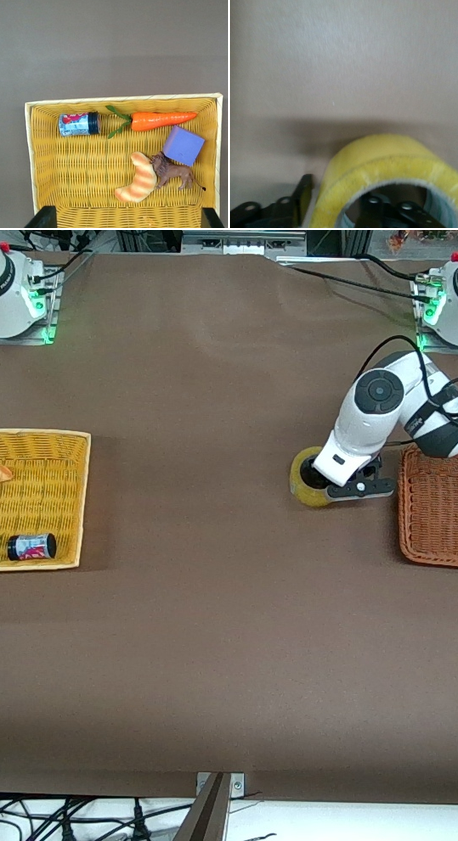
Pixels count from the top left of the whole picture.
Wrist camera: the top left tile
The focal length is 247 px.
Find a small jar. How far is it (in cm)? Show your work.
Location: (79, 124)
Edge pixels: (58, 125), (99, 123)
Span in pixels = sqrt((99 - 58)^2 + (125 - 123)^2) = 41 px
Real span: about 8.1 cm
Distance from the camera = focal length * real span / span in pixels = 247 * 8.1 / 41 = 48.8 cm
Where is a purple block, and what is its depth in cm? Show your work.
Location: (183, 146)
Edge pixels: (167, 138), (198, 153)
Span in pixels = sqrt((198 - 167)^2 + (153 - 138)^2) = 34 px
Real span: about 7.2 cm
Distance from the camera = focal length * real span / span in pixels = 247 * 7.2 / 34 = 52.3 cm
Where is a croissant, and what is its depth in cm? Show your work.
Location: (138, 178)
Edge pixels: (129, 201), (149, 159)
Span in pixels = sqrt((149 - 129)^2 + (201 - 159)^2) = 47 px
Real span: about 10.2 cm
Distance from the camera = focal length * real span / span in pixels = 247 * 10.2 / 47 = 53.6 cm
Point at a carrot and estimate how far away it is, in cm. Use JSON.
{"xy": [162, 120], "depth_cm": 51.8}
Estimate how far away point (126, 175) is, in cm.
55.7
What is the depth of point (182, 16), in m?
0.527
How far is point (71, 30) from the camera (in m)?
0.530
